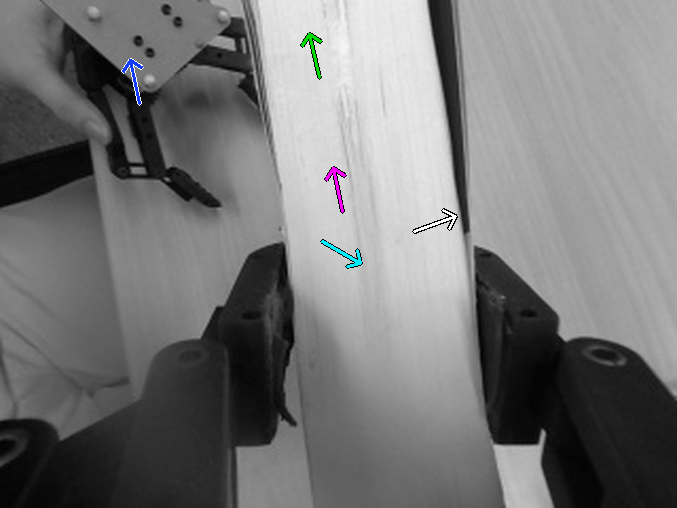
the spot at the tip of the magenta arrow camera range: 90 millimetres
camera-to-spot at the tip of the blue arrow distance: 232 millimetres
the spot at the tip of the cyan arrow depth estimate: 88 millimetres
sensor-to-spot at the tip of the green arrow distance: 92 millimetres
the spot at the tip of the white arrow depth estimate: 88 millimetres
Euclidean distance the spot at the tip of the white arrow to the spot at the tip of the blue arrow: 214 millimetres
